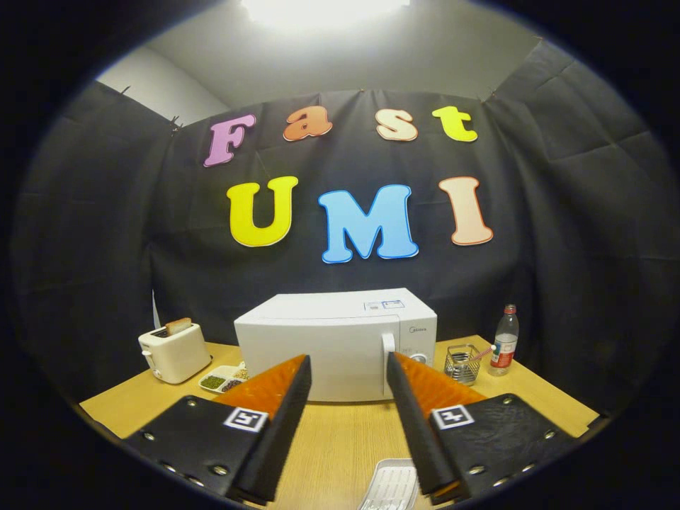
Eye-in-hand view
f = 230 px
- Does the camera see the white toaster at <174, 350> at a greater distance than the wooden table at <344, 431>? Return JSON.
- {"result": true}
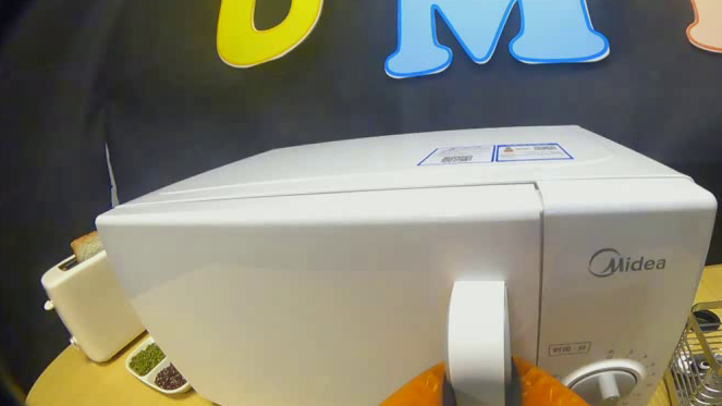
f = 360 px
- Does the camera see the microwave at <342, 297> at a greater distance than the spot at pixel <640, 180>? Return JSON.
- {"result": true}
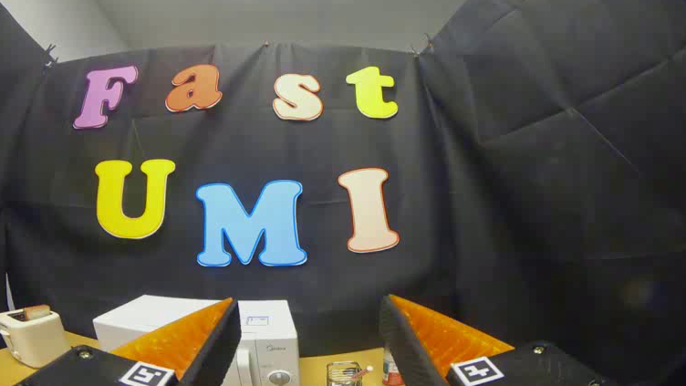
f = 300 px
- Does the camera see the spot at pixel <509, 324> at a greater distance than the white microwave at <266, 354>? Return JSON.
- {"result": true}
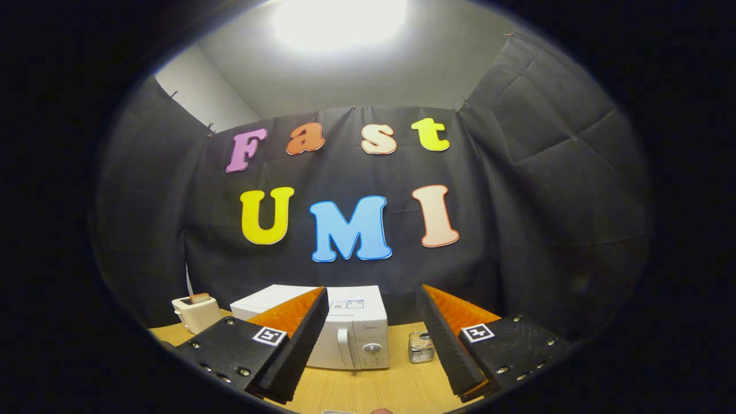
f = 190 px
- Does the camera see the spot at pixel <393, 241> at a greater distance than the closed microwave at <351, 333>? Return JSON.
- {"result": true}
